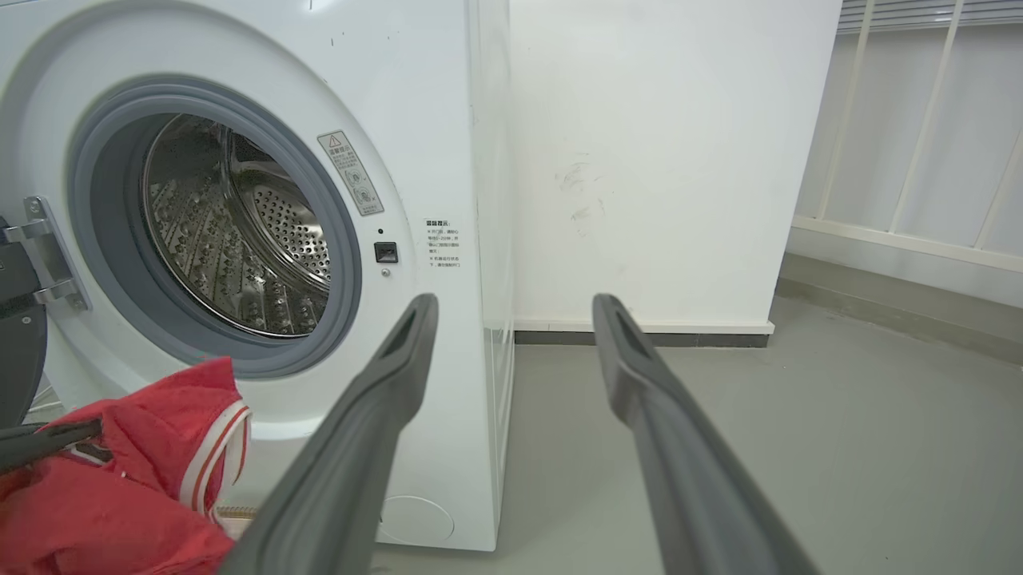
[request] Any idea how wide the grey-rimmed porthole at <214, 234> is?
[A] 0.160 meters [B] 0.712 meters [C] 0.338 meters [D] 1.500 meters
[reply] C
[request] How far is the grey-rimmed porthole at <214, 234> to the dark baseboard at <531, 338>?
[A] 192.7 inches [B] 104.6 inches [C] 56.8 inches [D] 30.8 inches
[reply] D
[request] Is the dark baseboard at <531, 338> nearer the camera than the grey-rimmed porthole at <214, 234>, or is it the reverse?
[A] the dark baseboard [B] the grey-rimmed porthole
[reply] B
